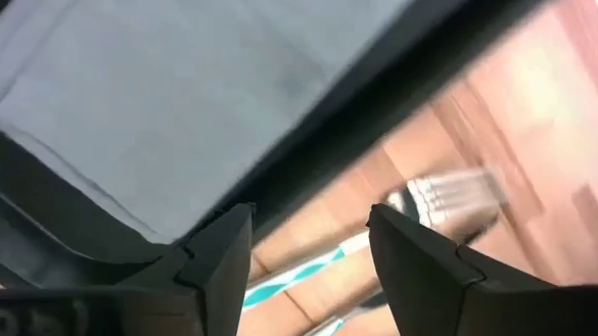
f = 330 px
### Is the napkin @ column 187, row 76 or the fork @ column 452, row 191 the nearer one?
napkin

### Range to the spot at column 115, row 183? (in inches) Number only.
6.4

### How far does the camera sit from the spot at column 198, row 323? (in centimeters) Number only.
5.9

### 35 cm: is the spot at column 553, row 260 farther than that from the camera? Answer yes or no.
No

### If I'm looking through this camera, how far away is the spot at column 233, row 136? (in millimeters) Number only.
166

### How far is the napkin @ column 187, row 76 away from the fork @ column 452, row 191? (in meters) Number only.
0.160

